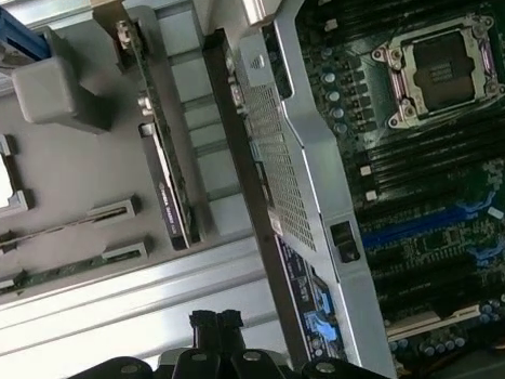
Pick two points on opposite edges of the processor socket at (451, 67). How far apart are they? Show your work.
True size: about 8.6 cm
Endpoints: (392, 85), (492, 56)
Apparent size = sqrt((492 - 392)^2 + (85 - 56)^2) = 104 px
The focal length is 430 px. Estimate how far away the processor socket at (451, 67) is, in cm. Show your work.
Distance from the camera = focal length * true size / apparent size = 430 * 8.6 / 104 = 35.6 cm
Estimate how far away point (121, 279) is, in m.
0.37
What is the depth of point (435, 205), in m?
0.35
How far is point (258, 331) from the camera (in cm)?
38.1
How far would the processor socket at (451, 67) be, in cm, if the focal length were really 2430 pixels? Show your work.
Distance from the camera = focal length * true size / apparent size = 2430 * 8.6 / 104 = 200.9 cm
